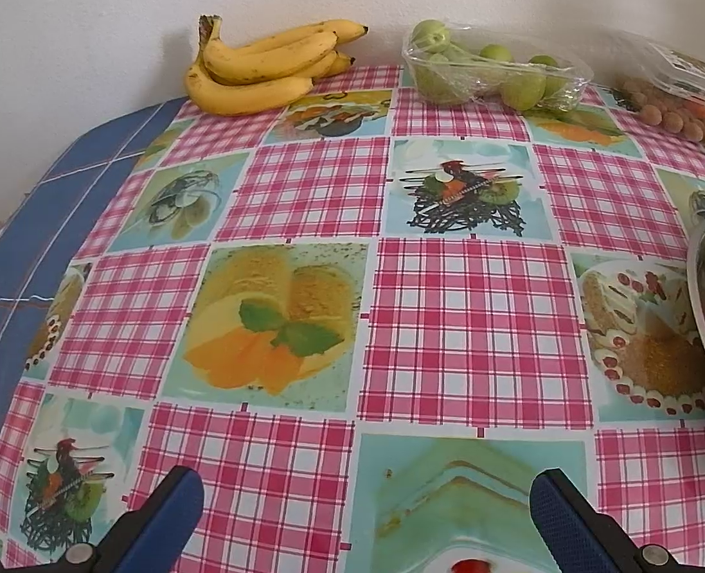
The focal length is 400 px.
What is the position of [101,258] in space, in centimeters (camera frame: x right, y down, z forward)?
(-22.7, -3.4, 30.8)

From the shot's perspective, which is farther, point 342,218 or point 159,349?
point 342,218

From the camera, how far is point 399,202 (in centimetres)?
28.3

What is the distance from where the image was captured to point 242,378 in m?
0.214

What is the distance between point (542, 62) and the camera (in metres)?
0.365

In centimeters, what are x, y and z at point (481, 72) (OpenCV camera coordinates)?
(11.5, -20.5, 31.7)

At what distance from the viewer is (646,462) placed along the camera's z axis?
0.483ft

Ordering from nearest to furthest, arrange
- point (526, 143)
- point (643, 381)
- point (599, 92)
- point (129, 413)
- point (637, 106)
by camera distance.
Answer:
1. point (643, 381)
2. point (129, 413)
3. point (526, 143)
4. point (637, 106)
5. point (599, 92)

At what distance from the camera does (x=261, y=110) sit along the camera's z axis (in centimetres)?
41.5

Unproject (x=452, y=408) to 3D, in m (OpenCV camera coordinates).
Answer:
(0.050, 0.060, 0.185)

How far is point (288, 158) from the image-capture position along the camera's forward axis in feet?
1.118

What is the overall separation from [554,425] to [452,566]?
86 mm

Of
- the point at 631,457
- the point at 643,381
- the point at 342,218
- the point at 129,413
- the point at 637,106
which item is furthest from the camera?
the point at 637,106

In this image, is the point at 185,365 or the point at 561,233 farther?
the point at 561,233

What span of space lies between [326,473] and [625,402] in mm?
164

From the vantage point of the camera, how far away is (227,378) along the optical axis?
0.705 ft

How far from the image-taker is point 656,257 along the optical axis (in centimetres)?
22.5

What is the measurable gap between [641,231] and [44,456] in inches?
18.43

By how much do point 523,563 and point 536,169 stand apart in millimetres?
282

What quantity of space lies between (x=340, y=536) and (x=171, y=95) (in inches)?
24.95

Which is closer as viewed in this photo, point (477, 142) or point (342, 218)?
point (342, 218)

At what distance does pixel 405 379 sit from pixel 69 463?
226 mm

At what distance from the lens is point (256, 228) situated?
288 mm
